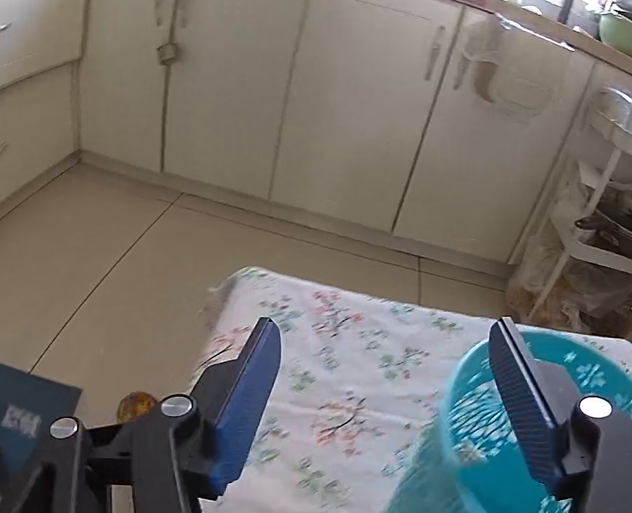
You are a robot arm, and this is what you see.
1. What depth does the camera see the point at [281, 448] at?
28 centimeters.
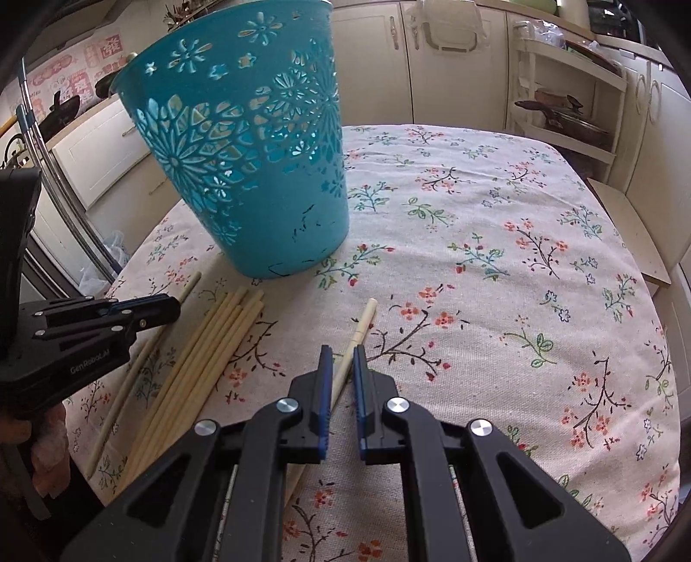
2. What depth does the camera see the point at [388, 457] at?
7 centimeters.
